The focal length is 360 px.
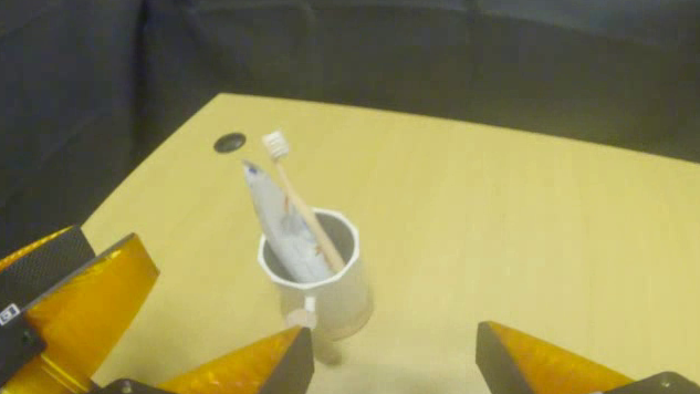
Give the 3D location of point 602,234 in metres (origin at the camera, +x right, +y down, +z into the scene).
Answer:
(0.305, 0.059, 0.356)

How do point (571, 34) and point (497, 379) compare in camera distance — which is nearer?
point (497, 379)

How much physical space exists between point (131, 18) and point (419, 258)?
3.022 feet

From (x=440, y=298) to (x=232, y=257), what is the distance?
24.4 centimetres

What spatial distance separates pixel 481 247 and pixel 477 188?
0.102m

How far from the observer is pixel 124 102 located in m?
0.853

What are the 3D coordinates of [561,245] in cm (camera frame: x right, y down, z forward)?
(24.2, 6.9, 35.8)

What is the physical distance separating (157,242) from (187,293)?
10.9 cm

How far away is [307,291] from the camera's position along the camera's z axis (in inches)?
9.93

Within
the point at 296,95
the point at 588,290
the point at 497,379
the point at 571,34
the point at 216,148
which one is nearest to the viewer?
the point at 497,379

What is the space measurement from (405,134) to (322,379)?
41.0 centimetres

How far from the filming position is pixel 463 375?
280mm

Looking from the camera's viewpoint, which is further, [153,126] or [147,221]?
[153,126]

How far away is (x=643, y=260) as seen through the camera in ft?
1.030

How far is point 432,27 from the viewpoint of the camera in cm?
48.4

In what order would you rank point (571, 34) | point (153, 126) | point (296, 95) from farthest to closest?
point (153, 126) → point (296, 95) → point (571, 34)

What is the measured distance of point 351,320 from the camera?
0.309 m

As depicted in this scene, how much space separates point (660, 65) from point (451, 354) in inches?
20.62

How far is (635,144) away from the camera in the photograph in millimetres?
447

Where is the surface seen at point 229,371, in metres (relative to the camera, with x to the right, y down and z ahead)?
(-0.044, 0.070, 0.107)

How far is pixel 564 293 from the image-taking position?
1.037 feet

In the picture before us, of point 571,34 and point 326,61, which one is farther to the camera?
point 326,61

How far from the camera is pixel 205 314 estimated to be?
355mm
